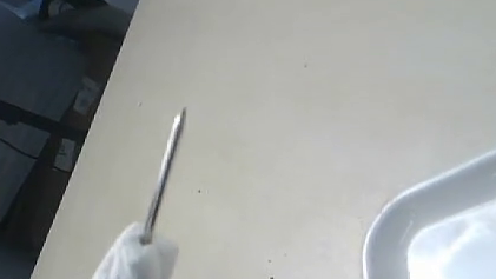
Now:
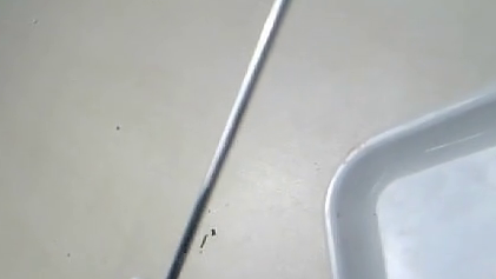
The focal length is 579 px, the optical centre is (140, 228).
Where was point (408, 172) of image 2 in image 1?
[433, 221]
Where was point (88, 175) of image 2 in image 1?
[173, 233]
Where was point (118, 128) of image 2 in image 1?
[200, 192]
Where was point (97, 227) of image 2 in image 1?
[176, 278]
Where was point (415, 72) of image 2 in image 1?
[443, 137]
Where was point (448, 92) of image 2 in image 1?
[469, 153]
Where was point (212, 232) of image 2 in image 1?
out of view
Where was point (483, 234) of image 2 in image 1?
[492, 273]
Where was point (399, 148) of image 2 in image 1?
[425, 201]
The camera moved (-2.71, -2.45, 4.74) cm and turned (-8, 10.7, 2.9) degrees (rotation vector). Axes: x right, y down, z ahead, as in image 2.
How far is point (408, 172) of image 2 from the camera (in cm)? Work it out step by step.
Match in image 1: (433, 221)
Lens distortion: small
With the camera's turn undone = (433, 221) rotated by (8, -10.7, -2.9) degrees = (308, 131)
Parallax in x = 308 − 408 = -100 px
Pixels from centre = 308 − 140 = 168 px
Depth = (focal length × move right − pixels from centre × move ahead) ÷ parallax = (579 × (-2.71) − 168 × 4.74) ÷ (-100) = (-1569.09 − 796.32) ÷ (-100) = -2365.41 ÷ (-100) = 23.7 cm
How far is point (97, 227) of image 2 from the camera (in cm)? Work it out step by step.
Match in image 1: (176, 278)
Lens distortion: small
With the camera's turn undone = (176, 278) rotated by (8, -10.7, -2.9) degrees = (68, 198)
Parallax in x = 68 − 97 = -29 px
Pixels from centre = 68 − 140 = -72 px
Depth = (focal length × move right − pixels from centre × move ahead) ÷ parallax = (579 × (-2.71) − (-72) × 4.74) ÷ (-29) = (-1569.09 − (-341.28)) ÷ (-29) = -1227.81 ÷ (-29) = 42.3 cm
